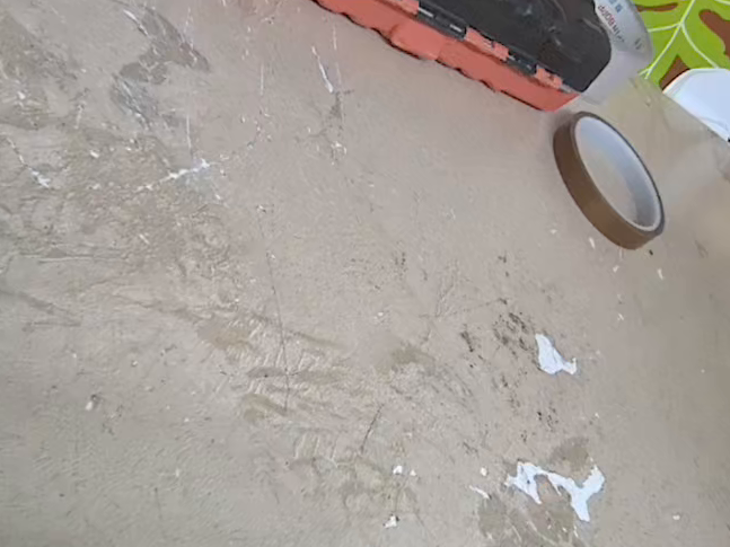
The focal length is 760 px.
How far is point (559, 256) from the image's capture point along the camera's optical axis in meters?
0.430

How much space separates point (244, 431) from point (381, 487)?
5.7cm

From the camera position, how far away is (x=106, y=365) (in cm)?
23.4

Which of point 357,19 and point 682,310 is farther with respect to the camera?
point 682,310

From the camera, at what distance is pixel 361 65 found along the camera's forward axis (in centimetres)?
39.9

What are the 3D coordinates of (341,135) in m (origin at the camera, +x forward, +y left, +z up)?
(0.360, 0.010, 0.059)

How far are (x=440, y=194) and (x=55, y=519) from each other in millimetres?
240

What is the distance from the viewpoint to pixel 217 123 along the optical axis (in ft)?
1.028

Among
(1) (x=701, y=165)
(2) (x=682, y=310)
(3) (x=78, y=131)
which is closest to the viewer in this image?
(3) (x=78, y=131)

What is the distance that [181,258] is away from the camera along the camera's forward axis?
0.887 feet

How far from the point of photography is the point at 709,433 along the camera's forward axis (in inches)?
17.30

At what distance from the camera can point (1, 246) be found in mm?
234

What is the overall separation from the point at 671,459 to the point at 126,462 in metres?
0.299

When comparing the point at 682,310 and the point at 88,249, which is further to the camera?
the point at 682,310

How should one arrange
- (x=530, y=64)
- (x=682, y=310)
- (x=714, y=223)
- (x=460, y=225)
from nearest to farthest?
1. (x=460, y=225)
2. (x=530, y=64)
3. (x=682, y=310)
4. (x=714, y=223)

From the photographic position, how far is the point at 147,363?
9.58 inches

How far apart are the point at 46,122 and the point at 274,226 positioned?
87mm

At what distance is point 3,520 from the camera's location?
19.7cm

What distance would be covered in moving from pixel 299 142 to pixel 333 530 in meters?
0.161

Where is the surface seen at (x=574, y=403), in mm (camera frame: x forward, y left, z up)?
(371, -105, -61)

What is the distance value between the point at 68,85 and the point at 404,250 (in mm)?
150

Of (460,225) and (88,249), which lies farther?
(460,225)

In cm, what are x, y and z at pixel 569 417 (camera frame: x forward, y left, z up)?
(36.2, -10.0, -6.6)
